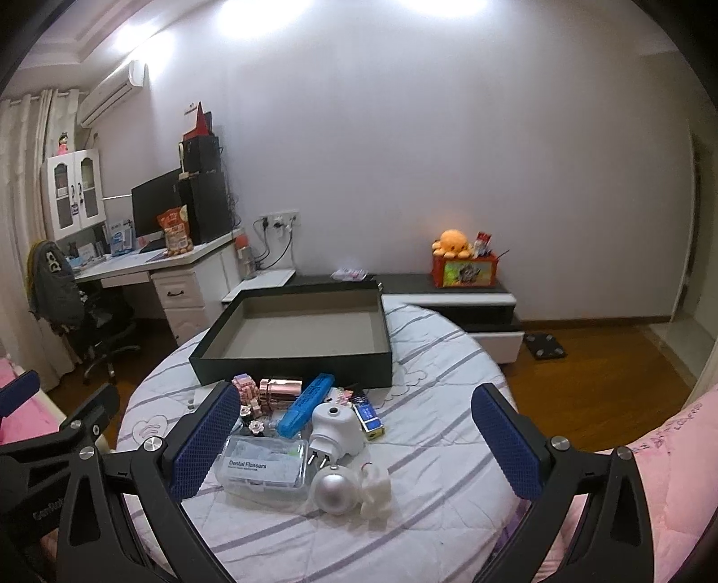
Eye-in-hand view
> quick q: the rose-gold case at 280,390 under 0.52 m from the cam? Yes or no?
Yes
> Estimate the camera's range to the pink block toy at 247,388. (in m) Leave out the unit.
0.294
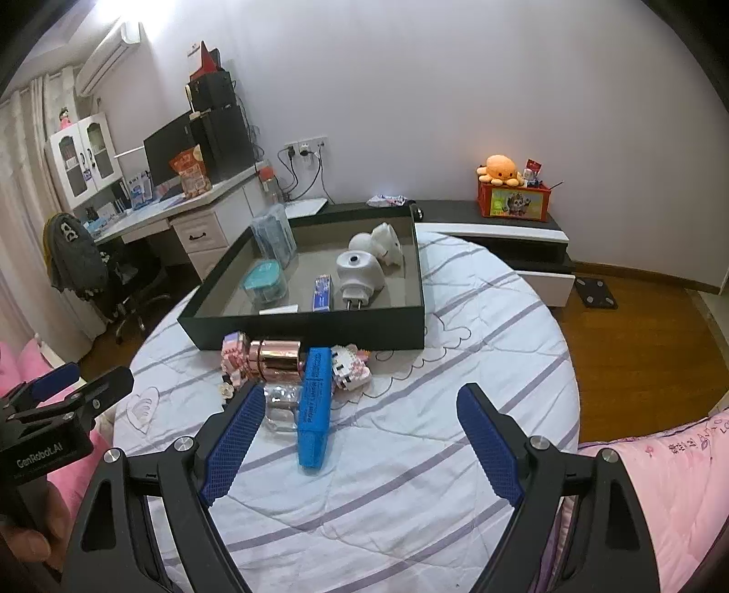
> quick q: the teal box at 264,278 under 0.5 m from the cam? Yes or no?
Yes
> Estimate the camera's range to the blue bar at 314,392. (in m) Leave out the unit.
0.221
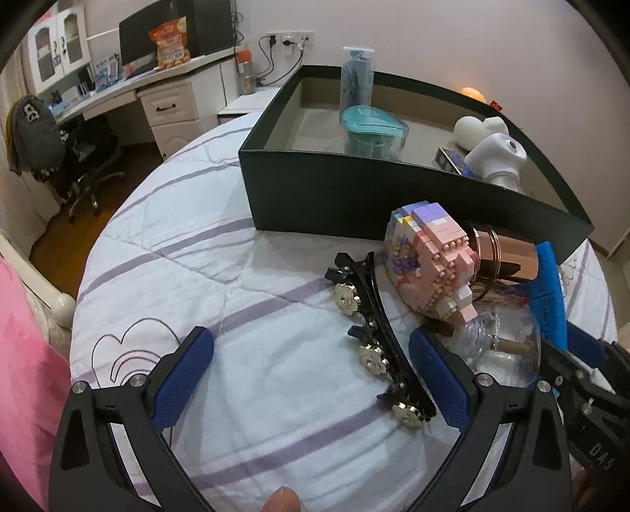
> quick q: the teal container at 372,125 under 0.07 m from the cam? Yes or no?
No
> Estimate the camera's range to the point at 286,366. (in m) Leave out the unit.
0.099
